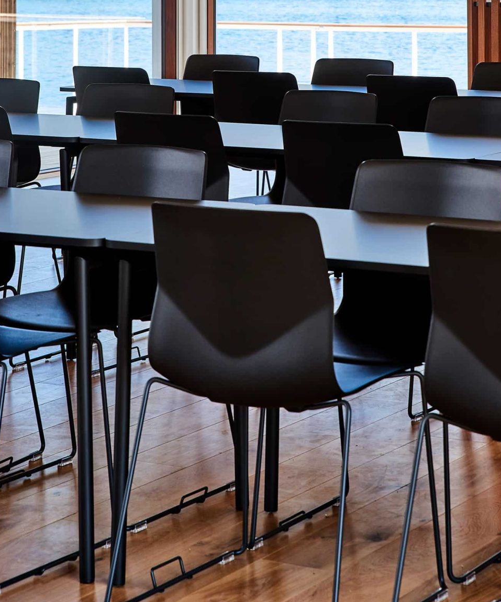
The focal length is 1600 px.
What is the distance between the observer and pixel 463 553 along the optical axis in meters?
4.03

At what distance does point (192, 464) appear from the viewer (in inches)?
193

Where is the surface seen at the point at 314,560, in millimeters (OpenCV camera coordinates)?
(159, 645, 3980)

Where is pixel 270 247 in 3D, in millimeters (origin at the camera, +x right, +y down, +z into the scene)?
(40, -109, 3236)

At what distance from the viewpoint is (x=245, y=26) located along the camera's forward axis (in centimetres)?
1515

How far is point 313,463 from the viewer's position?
194 inches

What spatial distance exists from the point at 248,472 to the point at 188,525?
574mm

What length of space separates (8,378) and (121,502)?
256cm

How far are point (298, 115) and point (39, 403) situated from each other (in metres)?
2.11

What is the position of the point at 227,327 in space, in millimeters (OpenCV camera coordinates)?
(-48, 56, 3402)

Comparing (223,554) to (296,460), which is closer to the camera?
(223,554)

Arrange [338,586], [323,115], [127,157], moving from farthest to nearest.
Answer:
1. [323,115]
2. [127,157]
3. [338,586]

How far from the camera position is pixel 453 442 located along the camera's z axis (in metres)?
5.23

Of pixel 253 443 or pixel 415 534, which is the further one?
pixel 253 443

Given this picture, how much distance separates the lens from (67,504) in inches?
177

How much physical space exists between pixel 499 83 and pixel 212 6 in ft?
19.1

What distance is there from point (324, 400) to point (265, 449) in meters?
1.27

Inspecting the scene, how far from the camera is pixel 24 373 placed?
248 inches

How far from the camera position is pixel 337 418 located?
5568mm

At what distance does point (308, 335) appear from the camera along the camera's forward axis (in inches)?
131

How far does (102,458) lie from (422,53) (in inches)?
1529

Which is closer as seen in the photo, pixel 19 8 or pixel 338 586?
pixel 338 586

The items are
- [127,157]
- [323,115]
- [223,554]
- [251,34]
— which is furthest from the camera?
[251,34]
